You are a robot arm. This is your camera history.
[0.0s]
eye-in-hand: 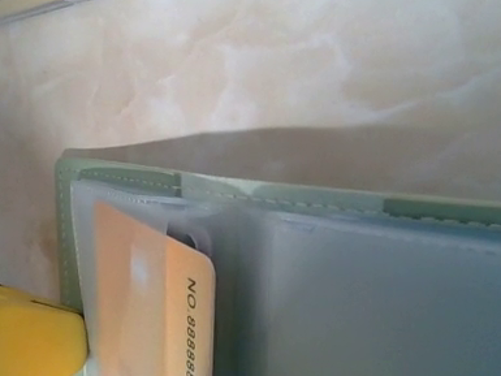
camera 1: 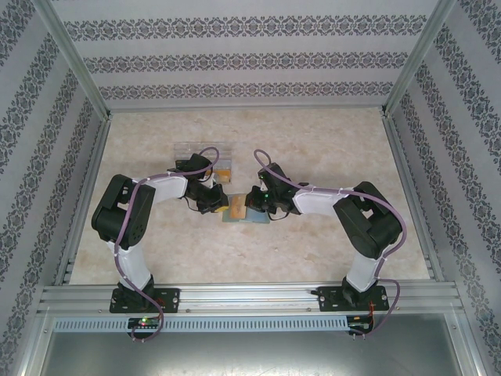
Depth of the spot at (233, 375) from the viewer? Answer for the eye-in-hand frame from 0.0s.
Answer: 10.5 centimeters.
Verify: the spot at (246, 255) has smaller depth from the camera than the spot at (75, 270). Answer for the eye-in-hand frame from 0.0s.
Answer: Yes.
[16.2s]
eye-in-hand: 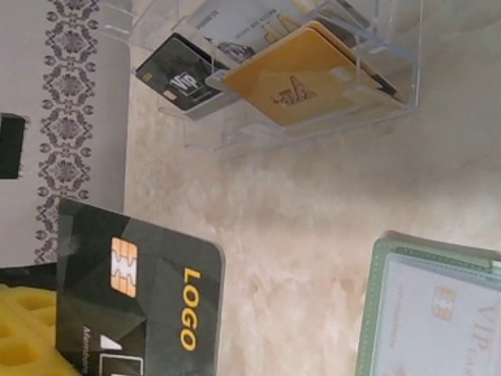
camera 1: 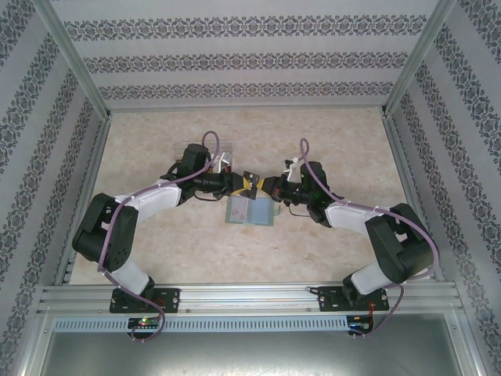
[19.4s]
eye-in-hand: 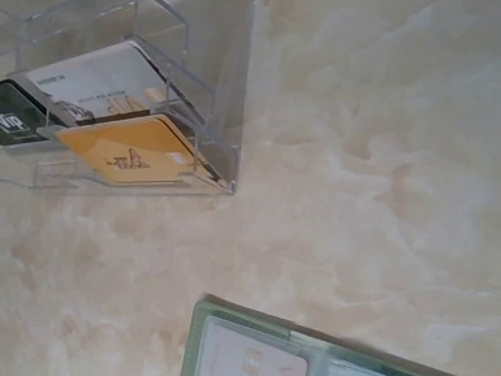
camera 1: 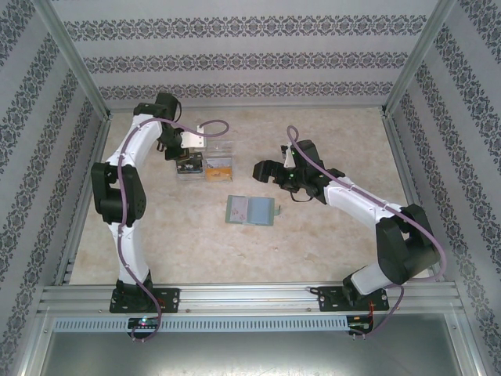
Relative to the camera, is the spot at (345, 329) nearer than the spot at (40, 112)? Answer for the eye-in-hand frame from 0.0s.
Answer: Yes.
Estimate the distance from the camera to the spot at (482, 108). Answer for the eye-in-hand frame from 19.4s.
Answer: 19.9 centimeters.
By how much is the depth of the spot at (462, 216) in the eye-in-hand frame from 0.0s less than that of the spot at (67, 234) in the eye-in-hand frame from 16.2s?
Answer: 3.4 centimeters.
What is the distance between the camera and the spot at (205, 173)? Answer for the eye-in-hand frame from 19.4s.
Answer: 25.6 centimeters.
